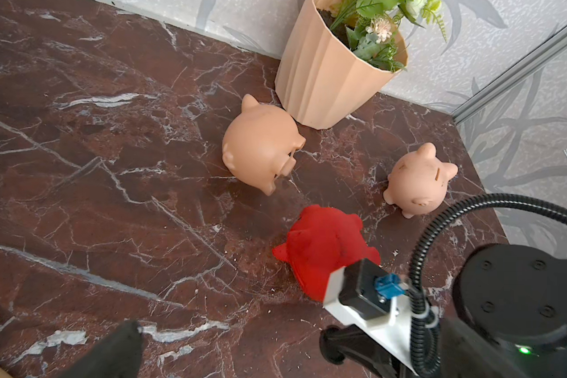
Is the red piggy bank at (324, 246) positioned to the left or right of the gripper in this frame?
Right
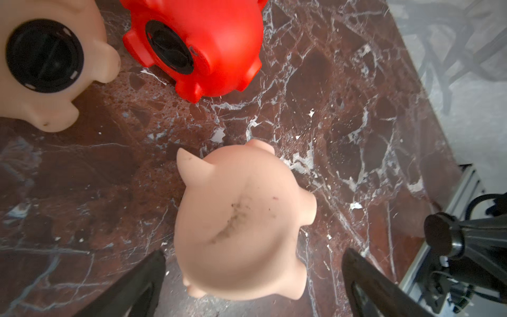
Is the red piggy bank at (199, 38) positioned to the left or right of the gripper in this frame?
Left
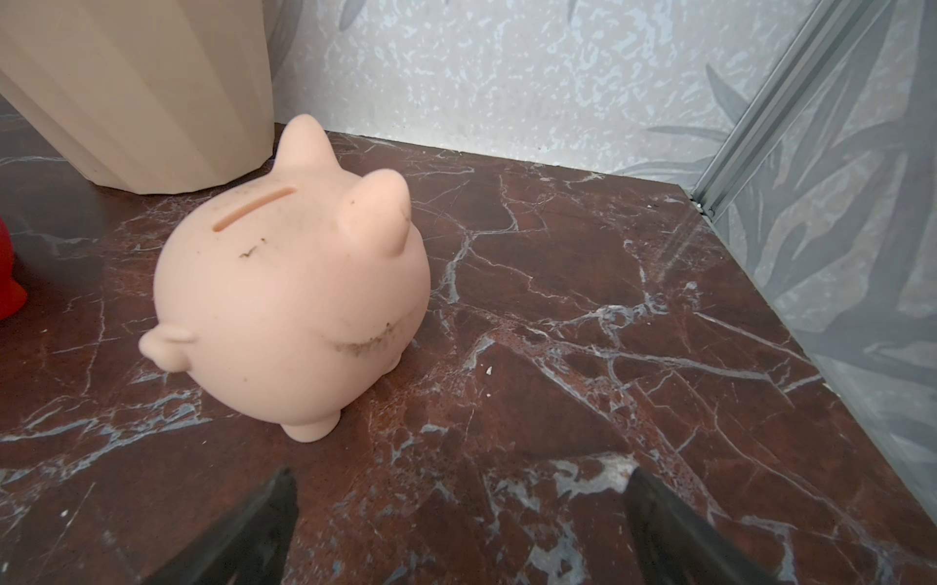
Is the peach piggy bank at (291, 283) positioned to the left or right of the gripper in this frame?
Left
